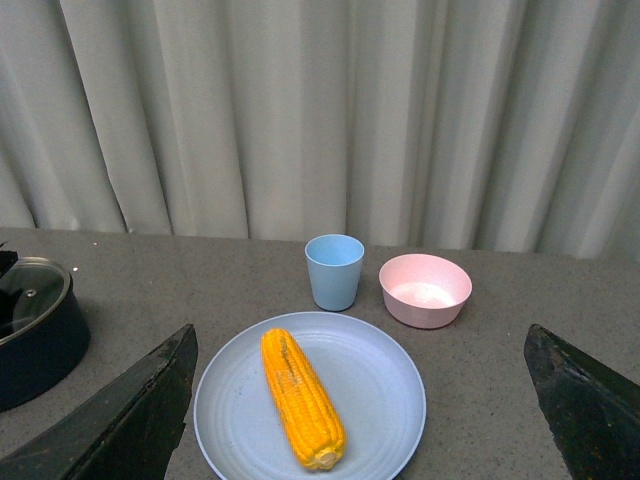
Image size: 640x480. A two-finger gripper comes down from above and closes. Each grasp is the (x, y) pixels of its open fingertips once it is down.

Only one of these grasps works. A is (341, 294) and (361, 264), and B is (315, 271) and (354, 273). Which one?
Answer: A

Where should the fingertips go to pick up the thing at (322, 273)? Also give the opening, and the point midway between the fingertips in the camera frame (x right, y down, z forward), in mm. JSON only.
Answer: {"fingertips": [[302, 272], [362, 285]], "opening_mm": 83, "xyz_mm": [14, 44, 517]}

